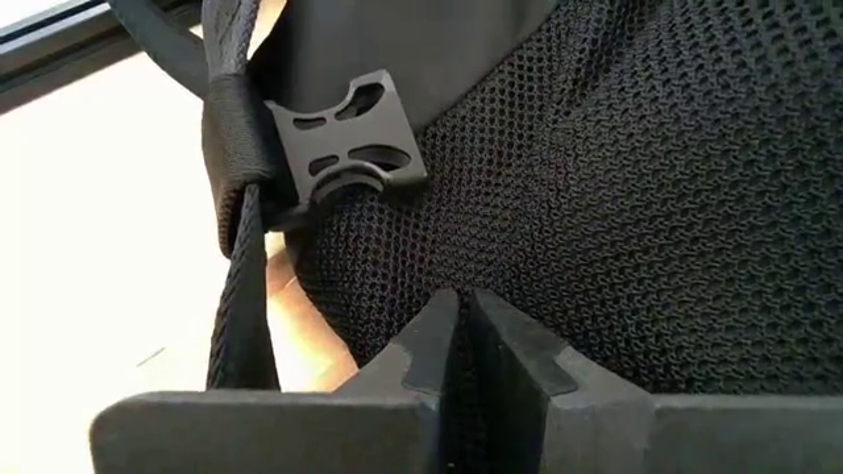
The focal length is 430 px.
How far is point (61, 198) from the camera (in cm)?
16.2
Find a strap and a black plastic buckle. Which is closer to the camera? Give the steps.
Strap: at (244, 283), depth ≈ 8.7 cm
Black plastic buckle: at (345, 131), depth ≈ 11.1 cm
Comparison: 8.7 < 11.1
Answer: strap
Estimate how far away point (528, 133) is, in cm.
11.5
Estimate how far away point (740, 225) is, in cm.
9.6
